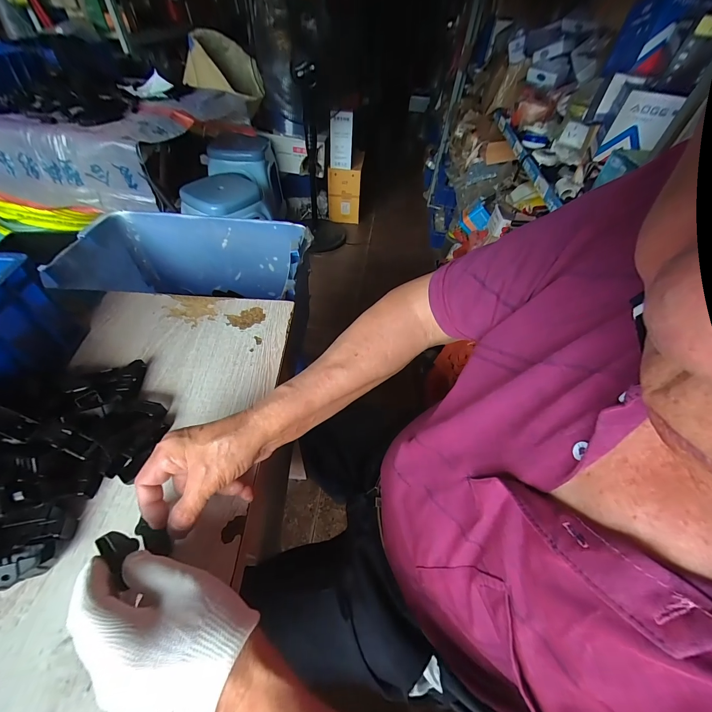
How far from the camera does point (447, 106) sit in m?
2.188

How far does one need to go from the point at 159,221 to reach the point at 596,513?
3.156 ft

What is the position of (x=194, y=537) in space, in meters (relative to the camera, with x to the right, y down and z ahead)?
(-0.160, 0.179, 0.308)

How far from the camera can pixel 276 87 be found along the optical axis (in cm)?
128.4

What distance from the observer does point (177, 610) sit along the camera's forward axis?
0.219m

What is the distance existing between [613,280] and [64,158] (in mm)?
1404

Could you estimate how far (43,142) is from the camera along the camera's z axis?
36.53 inches

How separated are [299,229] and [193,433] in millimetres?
622

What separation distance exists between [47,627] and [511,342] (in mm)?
457

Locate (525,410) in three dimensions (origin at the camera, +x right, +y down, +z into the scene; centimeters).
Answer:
(12.3, 4.0, 22.6)

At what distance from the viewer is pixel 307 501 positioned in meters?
1.042

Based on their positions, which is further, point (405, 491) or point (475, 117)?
point (475, 117)

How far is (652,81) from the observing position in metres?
0.523

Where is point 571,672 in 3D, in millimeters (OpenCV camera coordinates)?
(125, 184, 181)

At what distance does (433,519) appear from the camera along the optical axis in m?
0.301

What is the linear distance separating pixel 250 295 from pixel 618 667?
38.21 inches

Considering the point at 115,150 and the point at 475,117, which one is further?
the point at 475,117

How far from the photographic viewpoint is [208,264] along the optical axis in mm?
875

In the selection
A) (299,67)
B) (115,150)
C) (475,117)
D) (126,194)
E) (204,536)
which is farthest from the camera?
(475,117)

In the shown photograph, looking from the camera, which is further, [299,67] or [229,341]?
[299,67]

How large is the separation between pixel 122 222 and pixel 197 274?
0.657 feet

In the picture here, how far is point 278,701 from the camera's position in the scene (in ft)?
0.692

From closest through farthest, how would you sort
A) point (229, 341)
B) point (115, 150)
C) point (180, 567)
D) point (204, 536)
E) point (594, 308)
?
point (594, 308) < point (180, 567) < point (204, 536) < point (229, 341) < point (115, 150)
